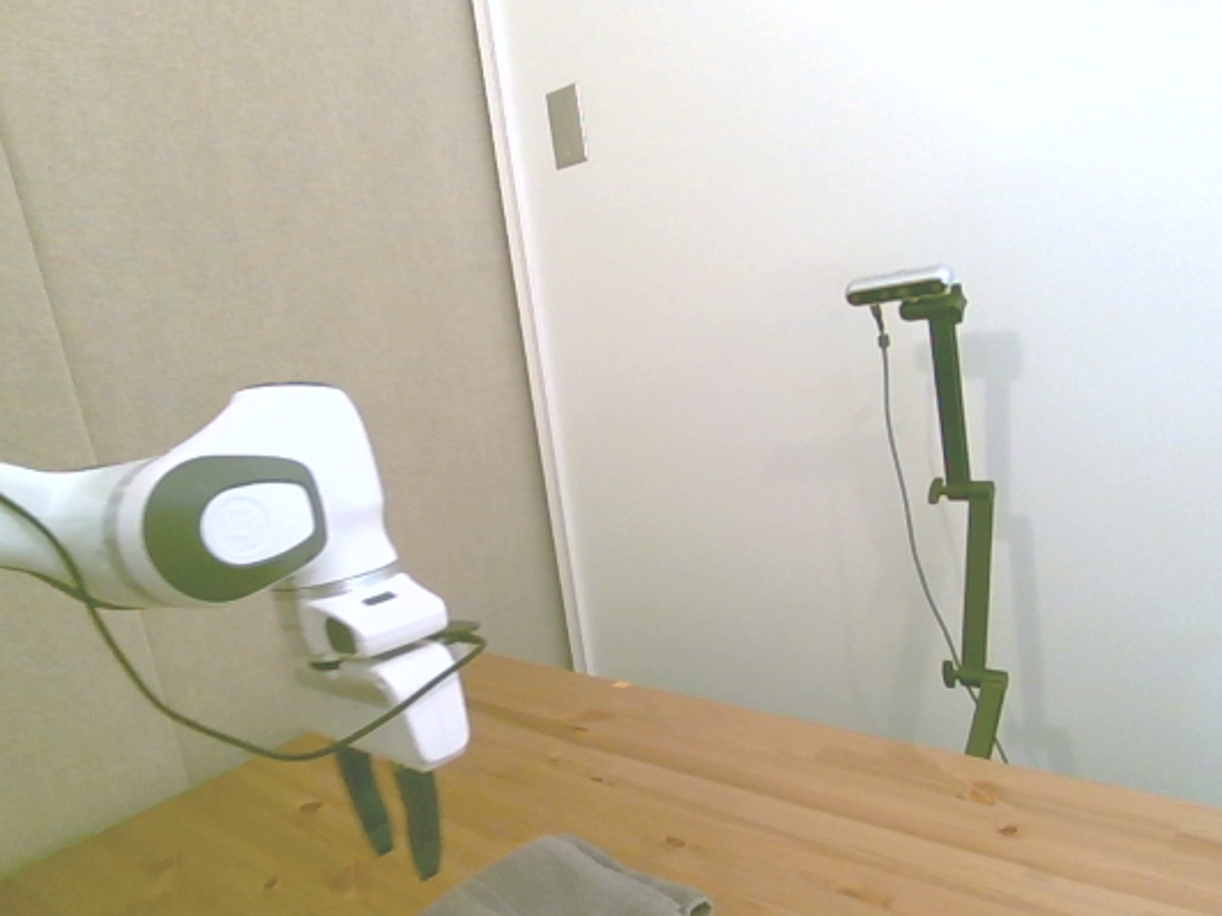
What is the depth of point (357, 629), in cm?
56.5
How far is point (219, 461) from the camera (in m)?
0.526
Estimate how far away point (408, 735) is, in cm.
58.1
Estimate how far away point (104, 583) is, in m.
0.561
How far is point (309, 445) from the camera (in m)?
0.579
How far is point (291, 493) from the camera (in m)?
0.548
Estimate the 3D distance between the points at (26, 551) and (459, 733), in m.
0.284
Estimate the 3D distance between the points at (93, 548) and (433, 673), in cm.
21.5
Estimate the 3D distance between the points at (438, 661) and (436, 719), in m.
0.036
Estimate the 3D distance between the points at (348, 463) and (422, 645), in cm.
12.8
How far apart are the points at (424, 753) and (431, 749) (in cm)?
0.5
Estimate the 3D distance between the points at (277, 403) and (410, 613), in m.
0.156
